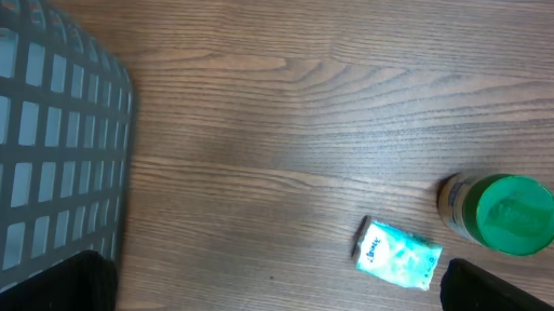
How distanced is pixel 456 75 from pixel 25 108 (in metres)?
0.382

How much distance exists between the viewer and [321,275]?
378 mm

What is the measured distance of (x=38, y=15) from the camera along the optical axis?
0.210m

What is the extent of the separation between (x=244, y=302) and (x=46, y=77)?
289 mm

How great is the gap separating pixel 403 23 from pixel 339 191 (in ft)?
0.639

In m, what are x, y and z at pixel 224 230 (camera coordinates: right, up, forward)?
(-0.058, -0.082, 0.387)

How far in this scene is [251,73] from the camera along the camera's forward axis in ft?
1.271

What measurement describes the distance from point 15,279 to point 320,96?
0.300 m

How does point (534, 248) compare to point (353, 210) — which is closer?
point (534, 248)

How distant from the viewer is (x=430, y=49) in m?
0.373

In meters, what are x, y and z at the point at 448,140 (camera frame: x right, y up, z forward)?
(0.182, 0.015, 0.370)

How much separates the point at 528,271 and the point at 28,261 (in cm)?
44.4

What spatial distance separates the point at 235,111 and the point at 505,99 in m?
0.288

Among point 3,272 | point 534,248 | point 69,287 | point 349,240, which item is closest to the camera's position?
point 69,287

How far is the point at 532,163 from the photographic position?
14.28 inches

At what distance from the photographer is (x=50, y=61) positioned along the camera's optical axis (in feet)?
0.730

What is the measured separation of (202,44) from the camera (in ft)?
1.287

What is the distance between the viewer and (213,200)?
388 millimetres

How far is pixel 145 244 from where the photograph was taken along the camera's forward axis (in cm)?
39.4

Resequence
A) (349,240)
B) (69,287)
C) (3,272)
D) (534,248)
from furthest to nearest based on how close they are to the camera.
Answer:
1. (349,240)
2. (534,248)
3. (3,272)
4. (69,287)

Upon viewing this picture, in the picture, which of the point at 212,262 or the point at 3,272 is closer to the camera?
the point at 3,272

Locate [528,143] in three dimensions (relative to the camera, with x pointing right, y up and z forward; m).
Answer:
(0.263, 0.013, 0.363)

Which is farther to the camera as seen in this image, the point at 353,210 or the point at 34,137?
the point at 353,210
